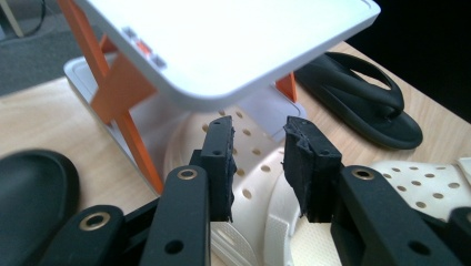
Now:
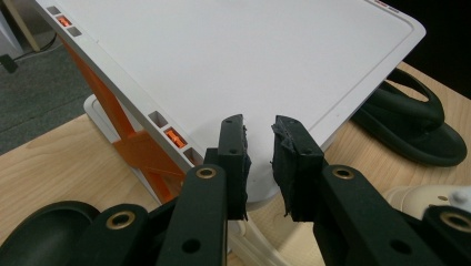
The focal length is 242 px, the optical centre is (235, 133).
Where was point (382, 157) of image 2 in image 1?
[348, 139]
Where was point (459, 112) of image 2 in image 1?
[420, 108]
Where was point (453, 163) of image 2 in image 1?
[411, 147]
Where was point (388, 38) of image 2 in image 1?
[347, 11]
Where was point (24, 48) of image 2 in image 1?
[7, 33]
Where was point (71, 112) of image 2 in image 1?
hidden
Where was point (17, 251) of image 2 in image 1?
out of view
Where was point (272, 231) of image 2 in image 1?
hidden
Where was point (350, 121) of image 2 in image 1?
[321, 106]
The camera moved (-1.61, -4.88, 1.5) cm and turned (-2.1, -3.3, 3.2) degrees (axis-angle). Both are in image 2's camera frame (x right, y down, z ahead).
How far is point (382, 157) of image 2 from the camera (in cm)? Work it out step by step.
In image 1: (348, 139)
Lens distortion: small
Without the rotation = (348, 139) rotated by (2.1, 3.3, -3.2) degrees = (365, 123)
Shift in y = 123 - 157 = -34 px
Pixels from centre = 123 - 133 = -10 px
Depth = (focal length * move down - pixels from centre * move ahead) / shift = (242 * (-4.88) - (-10) * 1.5) / (-34) = (-1180.96 - (-15)) / (-34) = -1165.96 / (-34) = 34.3 cm
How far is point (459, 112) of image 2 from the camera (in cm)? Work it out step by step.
In image 1: (420, 108)
Lens distortion: small
Without the rotation = (420, 108) rotated by (2.1, 3.3, -3.2) degrees = (442, 86)
Shift in y = 86 - 112 = -26 px
Pixels from centre = 86 - 133 = -47 px
Depth = (focal length * move down - pixels from centre * move ahead) / shift = (242 * (-4.88) - (-47) * 1.5) / (-26) = (-1180.96 - (-70.5)) / (-26) = -1110.46 / (-26) = 42.7 cm
